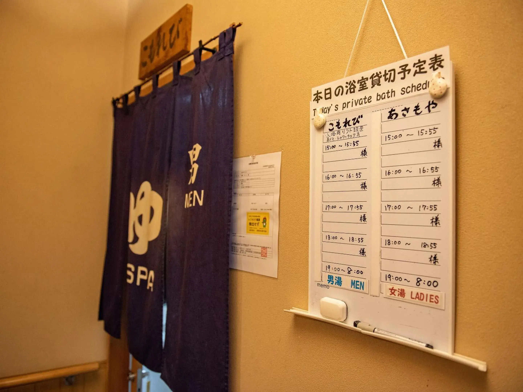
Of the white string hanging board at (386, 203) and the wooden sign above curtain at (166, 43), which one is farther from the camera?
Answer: the wooden sign above curtain
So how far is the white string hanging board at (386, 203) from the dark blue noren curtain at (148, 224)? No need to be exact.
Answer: 83 cm
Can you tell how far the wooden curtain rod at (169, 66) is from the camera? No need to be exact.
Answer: 131 cm
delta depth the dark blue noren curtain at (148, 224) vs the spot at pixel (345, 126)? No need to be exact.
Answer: 51 cm
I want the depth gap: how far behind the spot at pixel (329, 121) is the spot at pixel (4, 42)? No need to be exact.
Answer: 64 cm
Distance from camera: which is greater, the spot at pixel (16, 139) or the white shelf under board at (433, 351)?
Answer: the spot at pixel (16, 139)
